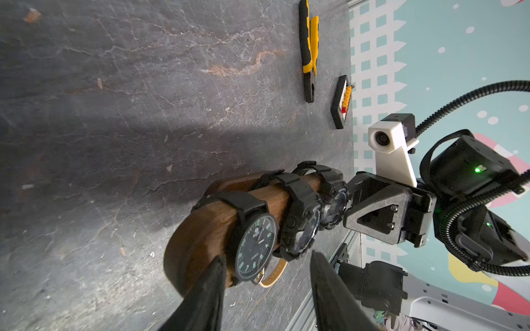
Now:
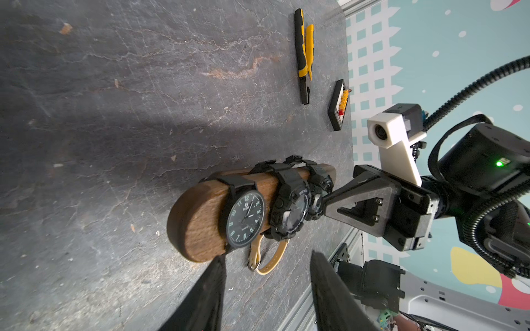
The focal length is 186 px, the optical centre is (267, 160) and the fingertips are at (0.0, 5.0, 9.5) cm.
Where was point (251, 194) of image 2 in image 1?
[262, 218]
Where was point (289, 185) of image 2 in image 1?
[302, 201]
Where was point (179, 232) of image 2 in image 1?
[179, 275]
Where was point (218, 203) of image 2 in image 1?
[225, 232]
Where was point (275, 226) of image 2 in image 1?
[286, 247]
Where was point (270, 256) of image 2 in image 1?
[273, 265]
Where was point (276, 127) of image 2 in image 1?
[279, 127]
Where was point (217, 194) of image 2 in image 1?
[224, 223]
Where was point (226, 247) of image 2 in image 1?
[233, 279]
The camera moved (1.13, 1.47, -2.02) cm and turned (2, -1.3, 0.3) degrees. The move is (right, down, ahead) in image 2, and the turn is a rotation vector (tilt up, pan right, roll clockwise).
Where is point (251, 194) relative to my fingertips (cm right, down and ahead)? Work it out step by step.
Same point in image 1: (262, 218)
Lens distortion: small
Without the rotation = (262, 218) rotated by (-2, 1.3, -0.3) degrees = (267, 225)
Parallax in y = 225 - 194 = 31 px
Pixels from centre = 225 - 160 = 65 px
Depth = (focal length · move down - pixels from centre · move ahead) / parallax = (186 · 1.47 - 65 · (-2.02)) / 31 = (273.42 - (-131.3)) / 31 = 404.72 / 31 = 13.1 cm
Right of the camera ≈ -1.1 cm
Down from the camera ≈ 2.2 cm
From the fingertips = (right, down, depth) - fingertips = (-1.1, 2.2, 13.1) - (0.0, 5.0, 9.5) = (-1.1, -2.8, 3.6) cm
If I closed now, would that point be between the fingertips? no
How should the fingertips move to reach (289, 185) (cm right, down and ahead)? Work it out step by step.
Same point in image 1: (302, 201)
Lens distortion: small
Without the rotation = (302, 201) rotated by (-2, 1.3, -0.3) degrees = (307, 208)
Parallax in y = 208 - 185 = 23 px
Pixels from centre = 208 - 160 = 48 px
Depth = (focal length · move down - pixels from centre · move ahead) / parallax = (186 · 1.47 - 48 · (-2.02)) / 23 = (273.42 - (-96.96)) / 23 = 370.38 / 23 = 16.1 cm
Right of the camera ≈ 2.0 cm
Down from the camera ≈ 2.0 cm
From the fingertips = (right, down, depth) - fingertips = (2.0, 2.0, 16.1) - (0.0, 5.0, 9.5) = (2.0, -3.0, 6.6) cm
If I closed now, would that point be between the fingertips? no
